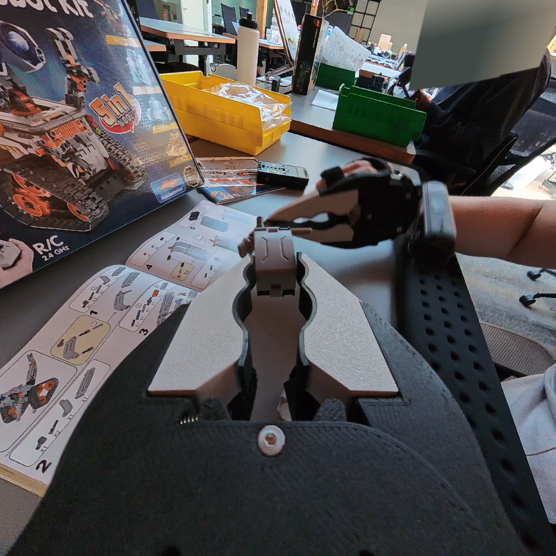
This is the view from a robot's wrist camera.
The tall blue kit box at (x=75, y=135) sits 24.1 centimetres from the camera.
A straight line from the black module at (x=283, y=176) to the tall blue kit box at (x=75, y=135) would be 32.1 centimetres long.
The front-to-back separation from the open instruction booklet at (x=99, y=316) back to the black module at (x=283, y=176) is 25.0 centimetres.
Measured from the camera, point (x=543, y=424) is 22.4 centimetres away.
